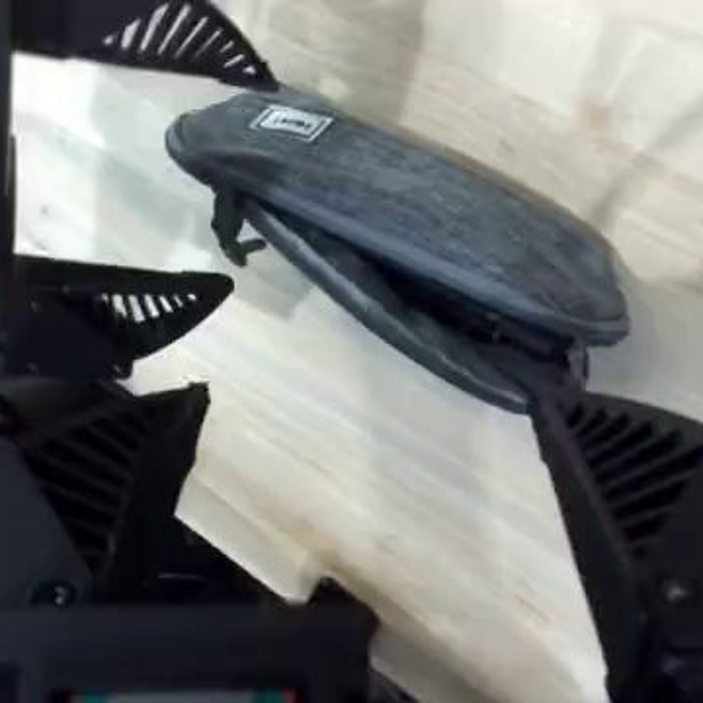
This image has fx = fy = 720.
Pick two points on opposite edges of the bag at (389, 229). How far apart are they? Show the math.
Real size ≈ 22.6 cm
Endpoints: (182, 114), (595, 344)
Size in pixels = √((595 − 182)² + (344 − 114)²) = 473 px
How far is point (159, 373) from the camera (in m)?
0.496
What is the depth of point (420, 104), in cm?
36.4
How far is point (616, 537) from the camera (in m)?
0.124
